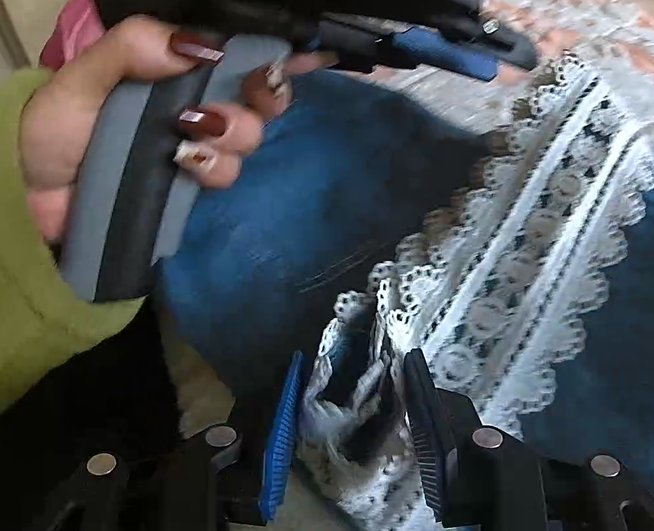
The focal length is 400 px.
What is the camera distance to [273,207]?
18.8 centimetres

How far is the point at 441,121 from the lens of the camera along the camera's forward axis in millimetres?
197

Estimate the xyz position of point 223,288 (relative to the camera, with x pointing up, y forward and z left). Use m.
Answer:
(-0.010, 0.174, 0.046)

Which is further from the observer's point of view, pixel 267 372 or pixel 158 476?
pixel 267 372

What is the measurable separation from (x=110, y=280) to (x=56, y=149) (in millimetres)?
47

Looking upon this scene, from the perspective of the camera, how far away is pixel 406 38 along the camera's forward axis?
15.7 centimetres

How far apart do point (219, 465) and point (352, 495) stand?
0.163ft

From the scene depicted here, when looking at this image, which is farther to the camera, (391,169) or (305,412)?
(391,169)

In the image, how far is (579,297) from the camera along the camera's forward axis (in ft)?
0.40

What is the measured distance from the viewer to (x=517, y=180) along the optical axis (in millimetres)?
134

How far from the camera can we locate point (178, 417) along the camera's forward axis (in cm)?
18.3

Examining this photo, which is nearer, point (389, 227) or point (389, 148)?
point (389, 227)

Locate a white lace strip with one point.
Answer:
(540, 250)

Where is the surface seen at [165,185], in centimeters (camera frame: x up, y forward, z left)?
(2.5, 11.9, 5.2)

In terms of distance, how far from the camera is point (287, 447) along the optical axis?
86mm

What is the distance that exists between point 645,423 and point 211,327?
0.574 ft

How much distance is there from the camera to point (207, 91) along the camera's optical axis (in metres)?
0.12

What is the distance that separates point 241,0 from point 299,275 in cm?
11.1
